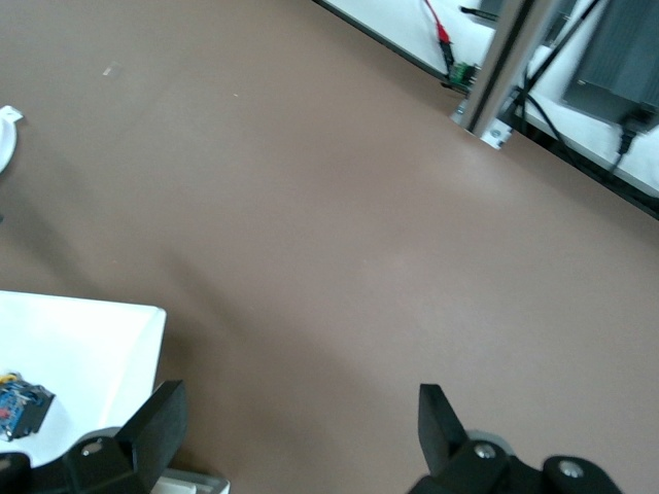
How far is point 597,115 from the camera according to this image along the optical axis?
1.694ft

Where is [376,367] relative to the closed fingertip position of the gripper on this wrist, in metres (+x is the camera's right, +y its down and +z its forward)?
(0.067, 0.092, 0.342)

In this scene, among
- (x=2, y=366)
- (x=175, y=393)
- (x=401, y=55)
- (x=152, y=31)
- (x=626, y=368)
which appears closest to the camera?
(x=175, y=393)

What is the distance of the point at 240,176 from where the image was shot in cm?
57.5

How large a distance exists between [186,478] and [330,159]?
45.3 cm

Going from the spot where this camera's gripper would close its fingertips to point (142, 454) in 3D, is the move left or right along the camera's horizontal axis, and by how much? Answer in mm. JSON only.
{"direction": "left", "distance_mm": 45}

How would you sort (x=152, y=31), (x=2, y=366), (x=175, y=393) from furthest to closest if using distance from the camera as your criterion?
(x=152, y=31), (x=2, y=366), (x=175, y=393)

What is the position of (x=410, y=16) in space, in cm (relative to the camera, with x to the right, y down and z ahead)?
(11.6, -34.5, 58.9)

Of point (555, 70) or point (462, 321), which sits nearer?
point (462, 321)

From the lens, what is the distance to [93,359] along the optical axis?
335 mm

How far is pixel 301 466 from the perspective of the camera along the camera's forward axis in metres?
0.494

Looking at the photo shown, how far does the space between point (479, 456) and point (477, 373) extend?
425 mm

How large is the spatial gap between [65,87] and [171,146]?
0.734 feet

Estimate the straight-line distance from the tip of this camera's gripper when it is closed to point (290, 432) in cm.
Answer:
38.3

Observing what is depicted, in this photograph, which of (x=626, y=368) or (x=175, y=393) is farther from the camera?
(x=626, y=368)

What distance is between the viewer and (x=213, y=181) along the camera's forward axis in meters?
0.579

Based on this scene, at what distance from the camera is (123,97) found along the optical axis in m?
0.625

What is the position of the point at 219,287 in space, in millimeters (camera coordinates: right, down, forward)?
(-154, 54, 548)

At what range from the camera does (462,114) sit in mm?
532

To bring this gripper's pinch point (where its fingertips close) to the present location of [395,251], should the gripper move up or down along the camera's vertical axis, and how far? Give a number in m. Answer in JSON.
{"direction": "up", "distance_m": 0.056}

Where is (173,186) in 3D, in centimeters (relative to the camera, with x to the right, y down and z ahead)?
(-23.4, -9.1, 58.5)

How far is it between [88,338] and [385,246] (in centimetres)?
35.0

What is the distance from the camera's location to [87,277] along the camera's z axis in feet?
1.883

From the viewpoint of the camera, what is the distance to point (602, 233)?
0.503m

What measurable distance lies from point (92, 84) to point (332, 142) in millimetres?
408

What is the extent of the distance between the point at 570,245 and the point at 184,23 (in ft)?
2.181

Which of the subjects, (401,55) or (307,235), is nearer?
(307,235)
